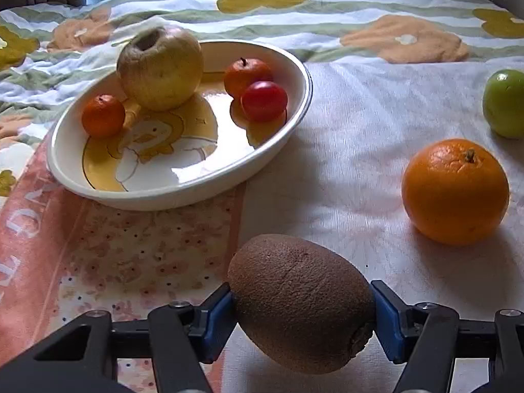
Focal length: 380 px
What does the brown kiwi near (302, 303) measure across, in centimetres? Looks like 6 cm.
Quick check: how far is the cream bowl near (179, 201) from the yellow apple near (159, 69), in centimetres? Around 12 cm.
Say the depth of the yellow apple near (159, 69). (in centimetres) Roughly 25 cm.
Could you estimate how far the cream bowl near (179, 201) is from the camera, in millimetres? The camera is 205 mm from the cream bowl near (179, 201).
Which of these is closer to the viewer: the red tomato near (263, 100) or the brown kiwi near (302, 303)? That's the brown kiwi.
